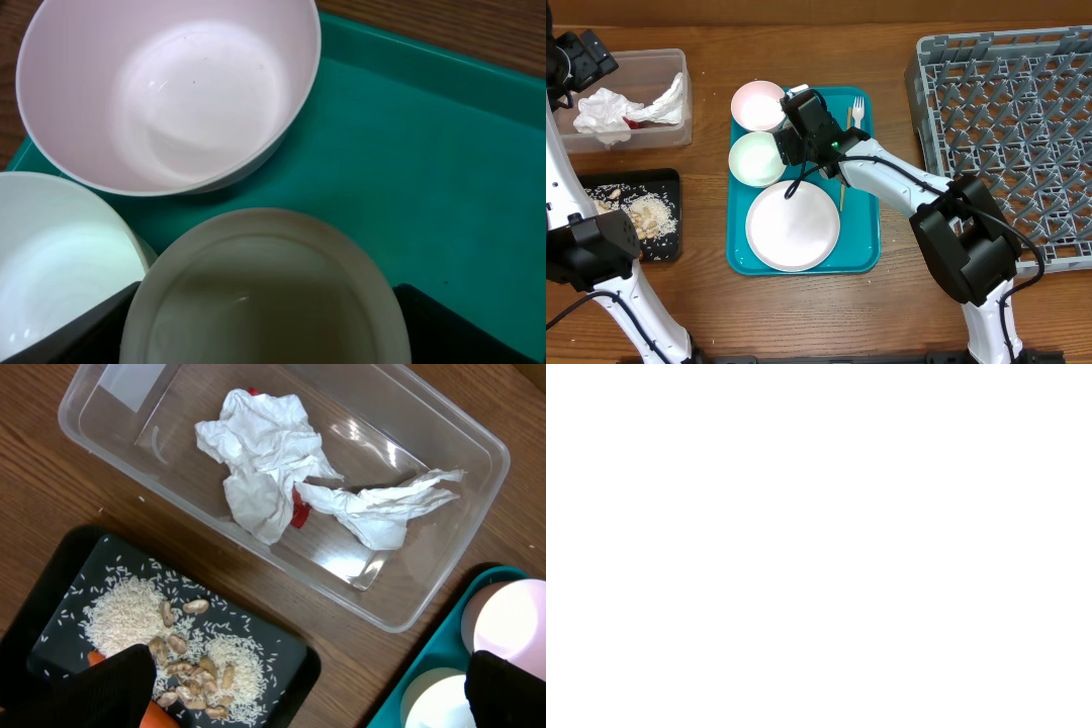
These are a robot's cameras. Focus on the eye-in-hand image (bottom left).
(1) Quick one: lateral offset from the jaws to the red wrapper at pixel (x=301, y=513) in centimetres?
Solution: Left: 1.0 centimeters
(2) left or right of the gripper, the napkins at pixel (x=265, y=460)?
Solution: Left
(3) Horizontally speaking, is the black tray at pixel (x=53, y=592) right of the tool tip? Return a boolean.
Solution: False
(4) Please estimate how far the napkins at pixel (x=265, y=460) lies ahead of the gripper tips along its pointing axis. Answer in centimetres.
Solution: Around 24.5 centimeters
